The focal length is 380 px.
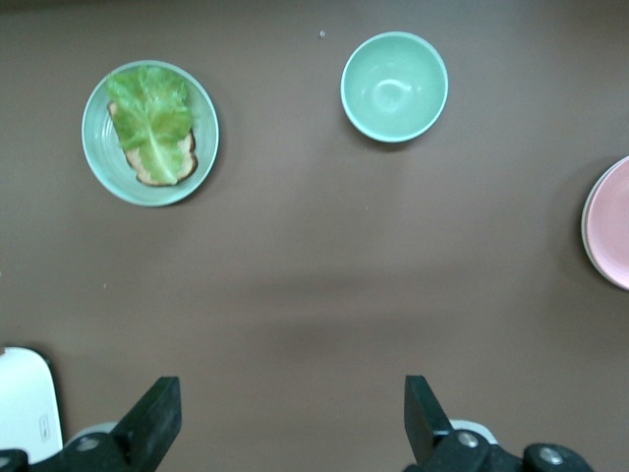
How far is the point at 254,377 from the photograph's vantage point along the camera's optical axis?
0.583 meters

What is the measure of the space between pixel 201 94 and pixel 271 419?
0.492 meters

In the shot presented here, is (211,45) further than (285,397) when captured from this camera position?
No

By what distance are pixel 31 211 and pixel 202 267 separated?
11.05 inches

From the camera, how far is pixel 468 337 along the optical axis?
1.831ft

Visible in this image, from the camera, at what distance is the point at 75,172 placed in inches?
22.47

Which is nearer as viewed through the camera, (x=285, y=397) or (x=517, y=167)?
(x=517, y=167)

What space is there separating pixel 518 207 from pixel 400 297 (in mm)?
209

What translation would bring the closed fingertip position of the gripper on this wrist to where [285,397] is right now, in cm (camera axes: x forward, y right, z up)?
(41.9, -3.9, -18.0)

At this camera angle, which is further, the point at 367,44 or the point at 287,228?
the point at 287,228

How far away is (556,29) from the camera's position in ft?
1.674

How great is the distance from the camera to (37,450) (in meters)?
0.558

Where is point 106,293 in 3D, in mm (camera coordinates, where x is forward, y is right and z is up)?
(586, -327, -82)

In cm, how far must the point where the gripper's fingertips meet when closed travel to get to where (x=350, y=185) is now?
41.2

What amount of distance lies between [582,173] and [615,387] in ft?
1.039

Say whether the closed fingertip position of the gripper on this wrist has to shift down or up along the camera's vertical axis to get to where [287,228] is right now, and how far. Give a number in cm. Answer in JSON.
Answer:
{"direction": "up", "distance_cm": 7.9}

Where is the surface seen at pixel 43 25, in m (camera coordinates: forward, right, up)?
(0.553, -0.400, 0.314)

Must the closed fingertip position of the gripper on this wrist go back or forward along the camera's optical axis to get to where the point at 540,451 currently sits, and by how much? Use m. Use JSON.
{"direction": "back", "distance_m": 0.067}

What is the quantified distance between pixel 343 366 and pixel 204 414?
0.764 ft

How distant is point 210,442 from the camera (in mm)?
599

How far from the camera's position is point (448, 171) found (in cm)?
53.7

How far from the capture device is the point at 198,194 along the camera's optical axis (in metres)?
0.562

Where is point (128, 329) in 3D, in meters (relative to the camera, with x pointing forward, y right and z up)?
(0.590, -0.295, -0.139)

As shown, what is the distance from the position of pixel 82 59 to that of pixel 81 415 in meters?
0.552

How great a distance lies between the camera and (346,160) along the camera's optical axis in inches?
21.41
